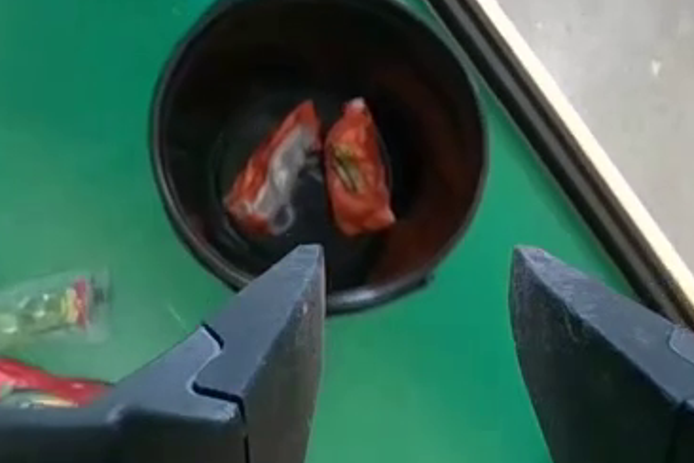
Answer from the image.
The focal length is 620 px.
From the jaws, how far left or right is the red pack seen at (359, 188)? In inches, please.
left by 0.8 inches

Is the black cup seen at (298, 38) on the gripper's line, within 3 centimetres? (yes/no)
no

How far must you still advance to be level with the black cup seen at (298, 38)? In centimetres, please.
22.9 centimetres

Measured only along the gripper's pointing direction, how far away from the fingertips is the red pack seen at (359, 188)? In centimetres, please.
24.1 centimetres

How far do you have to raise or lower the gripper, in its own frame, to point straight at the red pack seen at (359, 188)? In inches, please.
down by 3.1 inches

